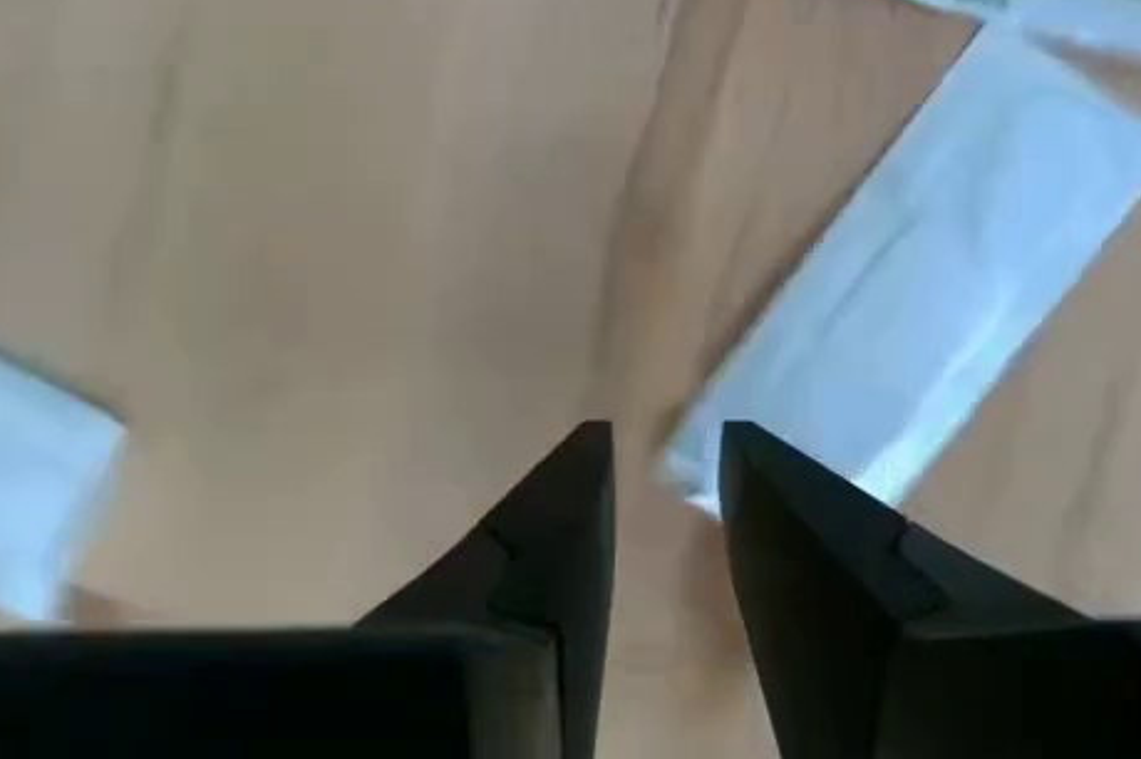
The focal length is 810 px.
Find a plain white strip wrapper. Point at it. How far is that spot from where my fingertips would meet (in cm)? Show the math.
Where the fingertips would meet: at (680, 449), depth ≈ 10.9 cm
Plain white strip wrapper: at (1013, 177), depth ≈ 12.4 cm
Forward = object depth - fingertip depth = 12.4 - 10.9 = 1.5 cm
Right of the fingertips ≈ 5.3 cm
Down from the fingertips ≈ -3.9 cm
Distance = √(forward² + right² + down²) = √(1.5² + 5.3² + (-3.9)²) = 6.7 cm
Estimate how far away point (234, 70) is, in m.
0.13
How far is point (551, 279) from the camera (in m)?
0.13
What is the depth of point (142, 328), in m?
0.14
